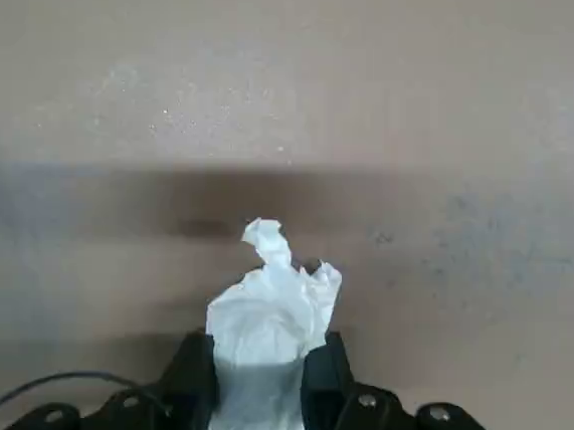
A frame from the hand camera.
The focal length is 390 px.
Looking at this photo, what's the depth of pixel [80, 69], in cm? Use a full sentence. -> The camera sees pixel [80, 69] at a depth of 15.4 centimetres.
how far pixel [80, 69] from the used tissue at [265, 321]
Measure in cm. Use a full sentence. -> The Euclidean distance from pixel [80, 69] to the used tissue at [265, 321] measures 12.2 centimetres.
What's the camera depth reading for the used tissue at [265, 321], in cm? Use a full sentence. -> Seen from the camera, the used tissue at [265, 321] lies at a depth of 14.2 centimetres.
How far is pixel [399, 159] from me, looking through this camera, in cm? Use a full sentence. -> Pixel [399, 159] has a depth from the camera of 17.3 centimetres.
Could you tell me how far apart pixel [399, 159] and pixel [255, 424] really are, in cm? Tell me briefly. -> Straight-line distance, pixel [399, 159] to pixel [255, 424]: 12.3 centimetres.
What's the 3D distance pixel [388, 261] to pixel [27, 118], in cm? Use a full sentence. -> Pixel [388, 261] and pixel [27, 118] sit about 16.3 centimetres from each other.
